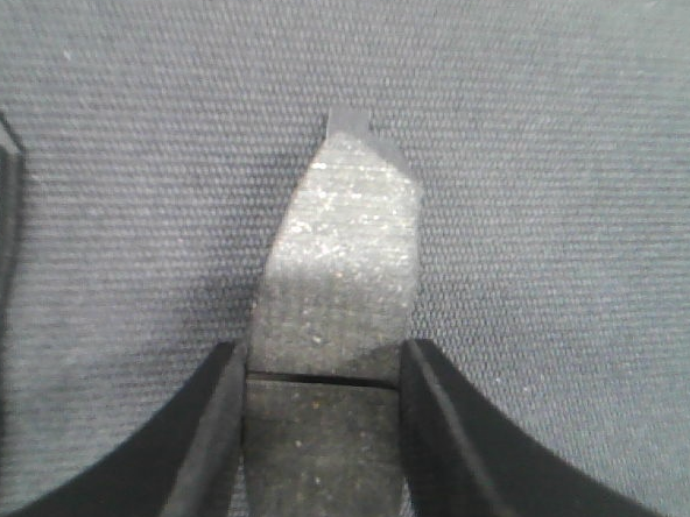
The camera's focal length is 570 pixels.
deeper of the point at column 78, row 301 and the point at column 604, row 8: point at column 604, row 8
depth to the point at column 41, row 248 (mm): 133
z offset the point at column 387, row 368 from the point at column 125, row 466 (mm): 46
